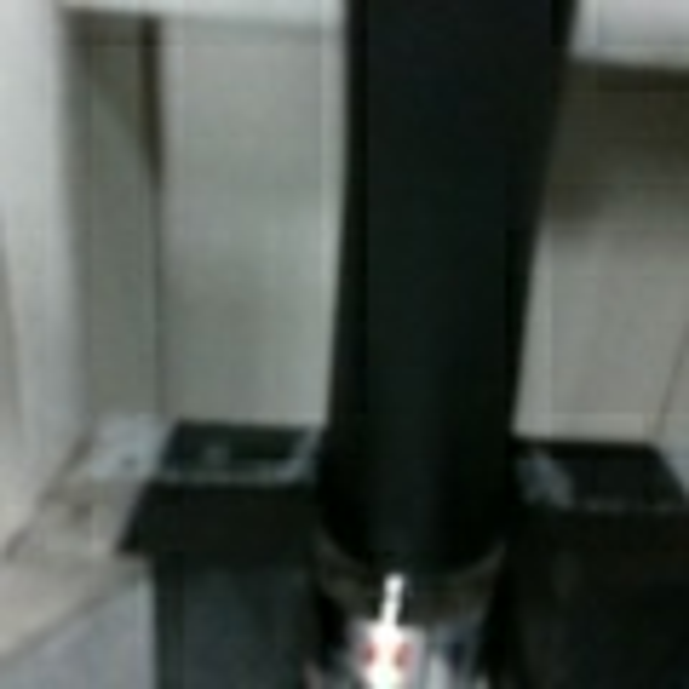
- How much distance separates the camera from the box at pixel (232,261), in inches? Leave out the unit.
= 3.3
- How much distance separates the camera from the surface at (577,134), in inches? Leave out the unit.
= 3.0
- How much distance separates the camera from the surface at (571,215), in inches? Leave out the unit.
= 3.1
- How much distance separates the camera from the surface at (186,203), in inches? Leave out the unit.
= 3.2
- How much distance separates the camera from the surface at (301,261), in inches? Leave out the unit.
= 3.2
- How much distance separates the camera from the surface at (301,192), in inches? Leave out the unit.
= 3.1
